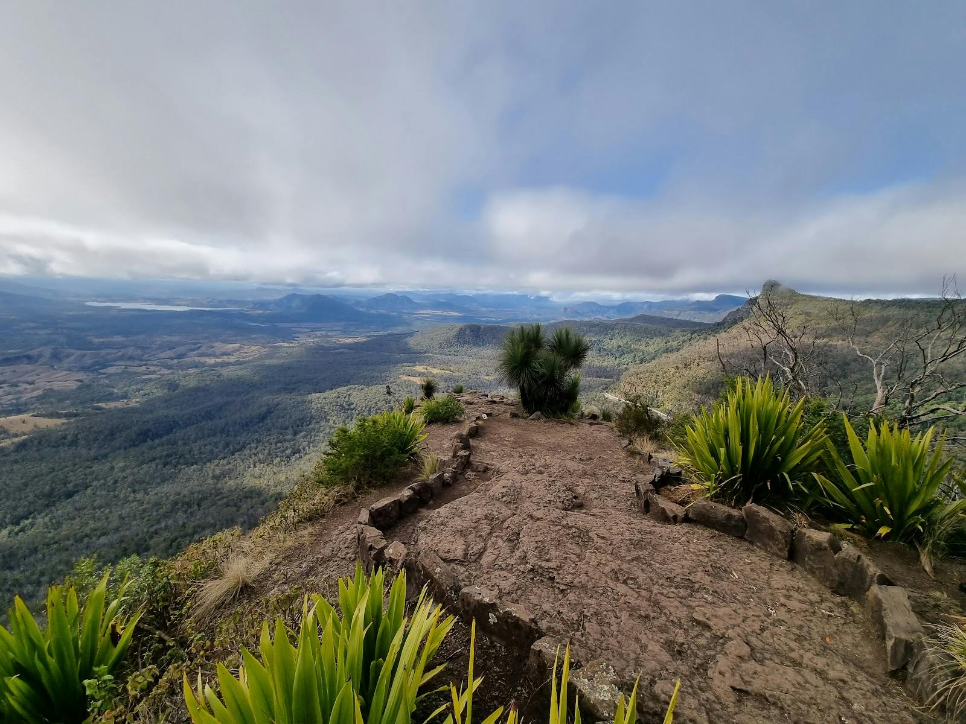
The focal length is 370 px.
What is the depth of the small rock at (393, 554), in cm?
348.0
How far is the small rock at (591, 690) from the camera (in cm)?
197.7
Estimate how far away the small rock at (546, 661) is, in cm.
222.1
